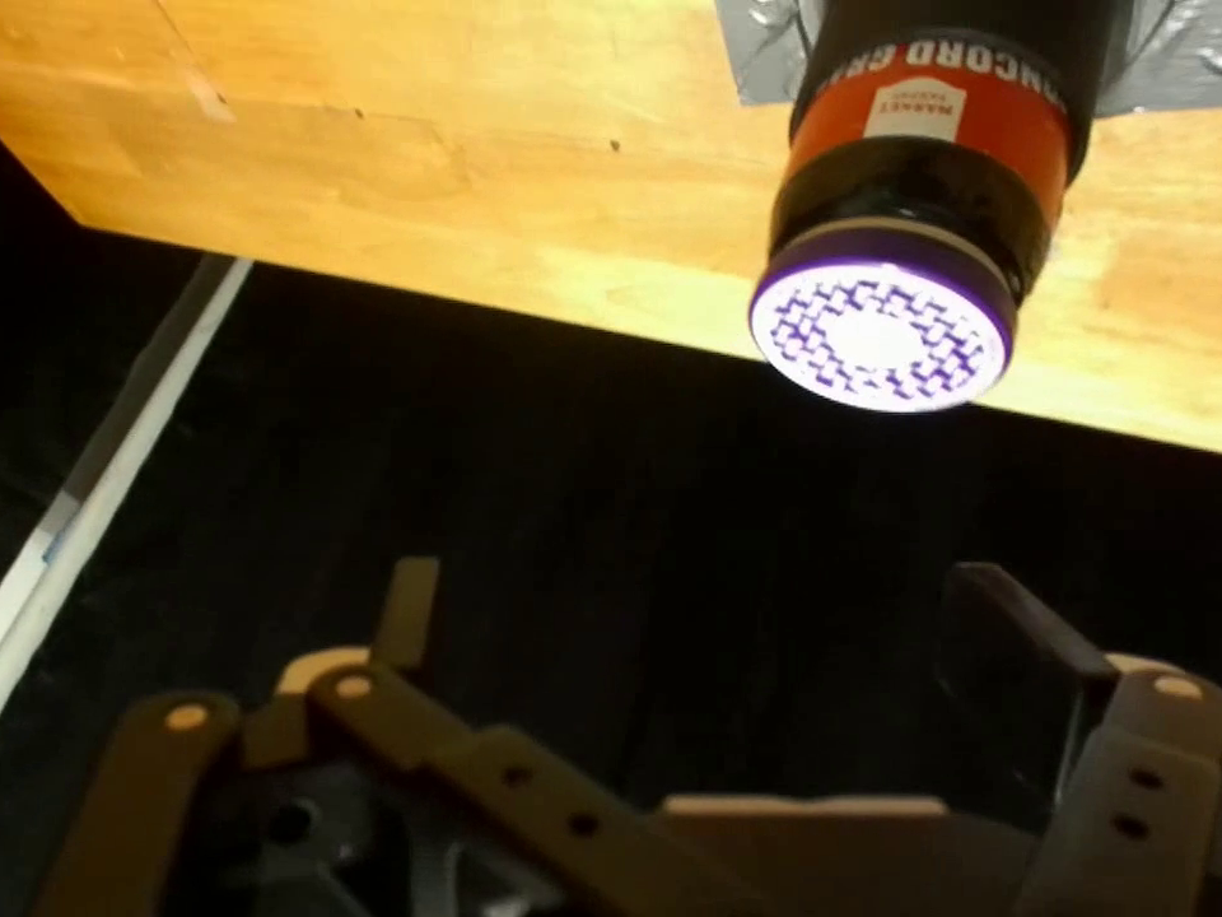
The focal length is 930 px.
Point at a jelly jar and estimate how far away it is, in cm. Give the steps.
Pixel: (920, 167)
Opposite edges: (788, 161), (1060, 220)
Size in the image = sqrt((1060 - 788)^2 + (220 - 161)^2) = 278 px
Real size: about 6.9 cm
Depth = focal length * real size / size in the image = 930 * 6.9 / 278 = 23.1 cm
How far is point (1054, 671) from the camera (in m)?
0.127
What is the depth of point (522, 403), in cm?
84.5
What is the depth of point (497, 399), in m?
0.854
